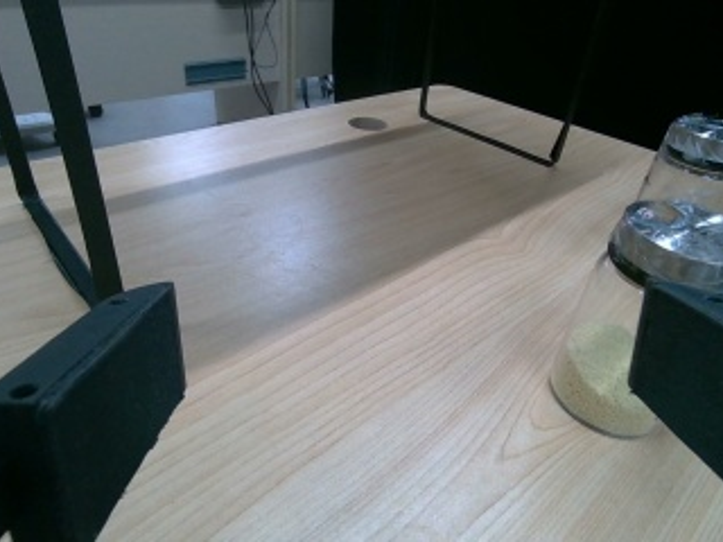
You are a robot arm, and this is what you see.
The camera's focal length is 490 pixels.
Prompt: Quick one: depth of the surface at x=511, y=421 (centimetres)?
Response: Roughly 29.7 cm

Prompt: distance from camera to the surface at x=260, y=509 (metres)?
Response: Roughly 0.240 m

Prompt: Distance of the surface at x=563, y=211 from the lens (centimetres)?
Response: Roughly 54.3 cm

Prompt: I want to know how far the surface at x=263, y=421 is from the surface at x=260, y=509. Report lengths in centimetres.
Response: Roughly 5.4 cm

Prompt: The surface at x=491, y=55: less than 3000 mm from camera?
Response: Yes

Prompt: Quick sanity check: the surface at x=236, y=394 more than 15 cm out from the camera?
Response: Yes

